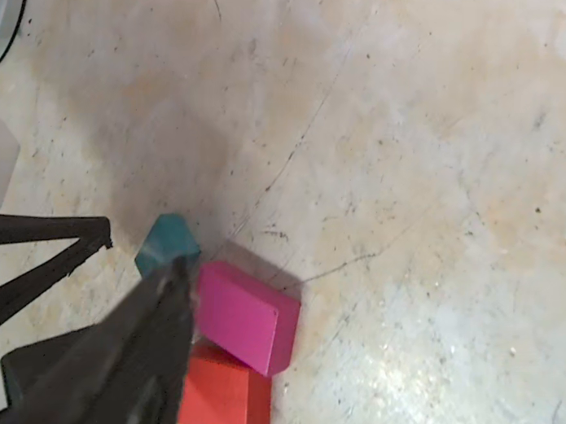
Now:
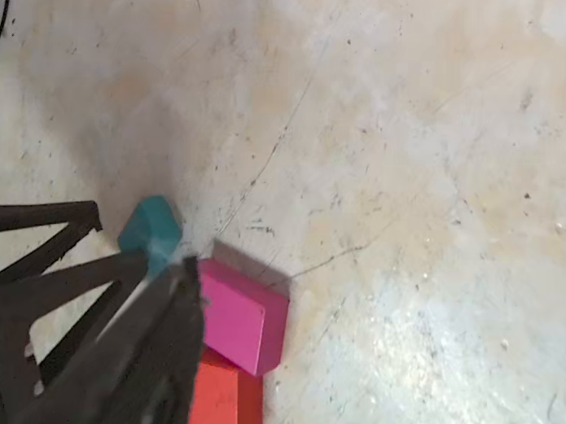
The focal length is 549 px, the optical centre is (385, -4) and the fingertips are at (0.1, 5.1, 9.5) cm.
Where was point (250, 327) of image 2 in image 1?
[262, 328]
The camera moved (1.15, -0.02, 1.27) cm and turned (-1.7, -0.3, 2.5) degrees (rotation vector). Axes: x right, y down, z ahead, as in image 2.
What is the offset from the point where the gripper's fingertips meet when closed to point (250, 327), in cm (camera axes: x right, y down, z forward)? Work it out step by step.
In image 1: (262, 328)
Lens distortion: small
Corrected for the turn = (262, 328) rotated by (1.7, 0.3, -2.5) degrees = (281, 311)
Disparity in x = 281 - 250 = 31 px
Pixels from centre = 281 - 385 = -104 px
Depth = (focal length * move right - pixels from centre * move ahead) / disparity = (549 * 1.15 - (-104) * 1.27) / 31 = (631.35 - (-132.08)) / 31 = 763.43 / 31 = 24.6 cm
Right of the camera: about -6.1 cm
Down from the camera: about 13.9 cm
Offset = (right, down, depth) - fingertips = (-6.1, 13.9, 24.6) - (0.1, 5.1, 9.5) = (-6.2, 8.8, 15.1) cm
Between the fingers? no
